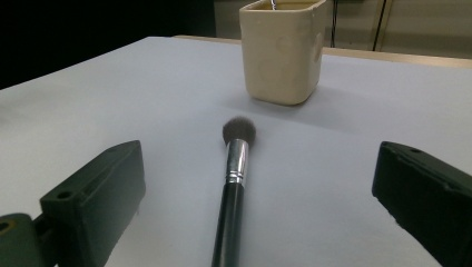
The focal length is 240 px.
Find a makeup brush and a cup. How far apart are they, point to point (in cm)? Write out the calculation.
Makeup brush: at (238, 128), depth ≈ 22.9 cm
Cup: at (282, 32), depth ≈ 24.4 cm
Difference in the image plane ≈ 10.7 cm
Depth difference = 24.4 − 22.9 = 1.5 cm
Straight-line distance = √(difference in the image plane² + depth difference²) = √(10.7² + 1.5²) = 10.8 cm
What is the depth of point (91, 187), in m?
0.059
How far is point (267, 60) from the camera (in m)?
0.270
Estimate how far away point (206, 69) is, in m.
0.425
